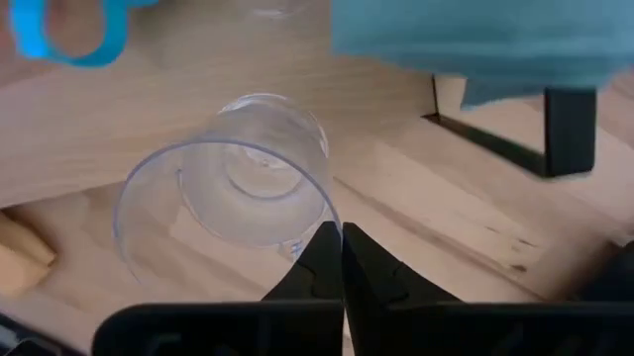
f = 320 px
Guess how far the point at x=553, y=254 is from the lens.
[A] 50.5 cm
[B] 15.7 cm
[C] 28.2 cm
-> C
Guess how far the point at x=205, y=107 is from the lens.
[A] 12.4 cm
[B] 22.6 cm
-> B
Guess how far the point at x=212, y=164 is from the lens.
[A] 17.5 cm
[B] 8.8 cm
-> A
